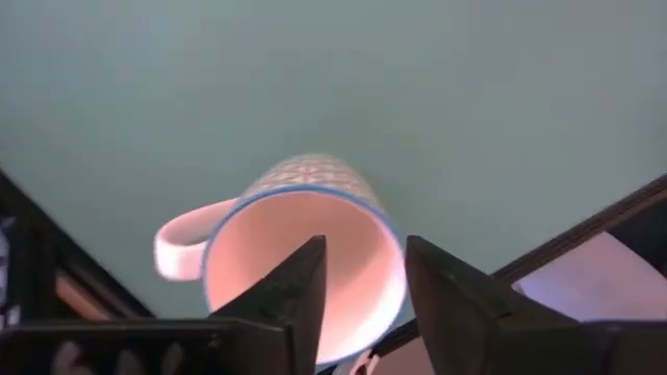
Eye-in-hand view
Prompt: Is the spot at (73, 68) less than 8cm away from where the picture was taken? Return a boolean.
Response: false

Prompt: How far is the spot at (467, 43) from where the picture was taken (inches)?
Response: about 8.4in

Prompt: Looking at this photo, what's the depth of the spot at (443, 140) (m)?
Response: about 0.234m

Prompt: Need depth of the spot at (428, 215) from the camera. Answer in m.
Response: about 0.253m

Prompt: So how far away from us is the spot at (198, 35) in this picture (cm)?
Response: about 20.6cm

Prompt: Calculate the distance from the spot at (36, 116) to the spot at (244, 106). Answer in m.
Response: about 0.136m

